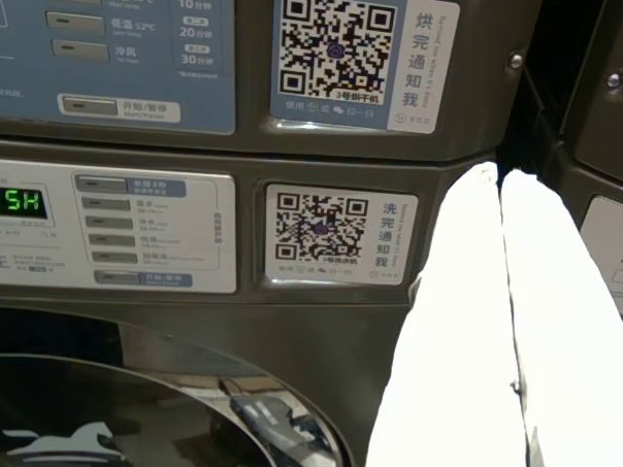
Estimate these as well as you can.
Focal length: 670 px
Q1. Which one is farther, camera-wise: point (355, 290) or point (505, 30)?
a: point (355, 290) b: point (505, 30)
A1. a

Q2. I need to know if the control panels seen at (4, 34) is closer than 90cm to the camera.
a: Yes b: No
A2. a

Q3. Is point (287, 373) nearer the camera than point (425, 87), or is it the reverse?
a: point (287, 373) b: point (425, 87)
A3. b

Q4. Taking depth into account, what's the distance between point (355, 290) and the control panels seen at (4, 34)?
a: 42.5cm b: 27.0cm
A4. b

